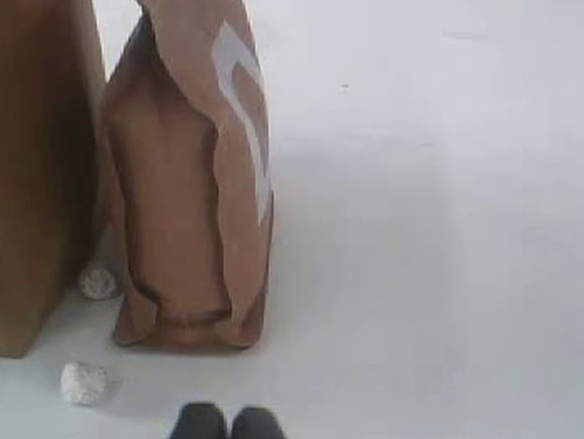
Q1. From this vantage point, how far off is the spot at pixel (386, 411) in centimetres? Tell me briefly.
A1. Approximately 34.0 centimetres.

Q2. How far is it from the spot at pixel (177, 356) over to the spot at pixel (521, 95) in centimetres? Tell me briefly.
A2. Roughly 31.5 centimetres in a straight line.

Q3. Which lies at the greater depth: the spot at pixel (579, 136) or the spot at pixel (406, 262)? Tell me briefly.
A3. Farther: the spot at pixel (579, 136)

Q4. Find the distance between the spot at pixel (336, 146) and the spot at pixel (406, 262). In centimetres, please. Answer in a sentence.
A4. It comes to 12.4 centimetres.

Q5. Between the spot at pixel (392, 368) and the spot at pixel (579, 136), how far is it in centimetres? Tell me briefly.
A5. Approximately 23.2 centimetres.

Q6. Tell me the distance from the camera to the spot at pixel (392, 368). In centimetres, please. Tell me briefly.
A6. About 36.1 centimetres from the camera.

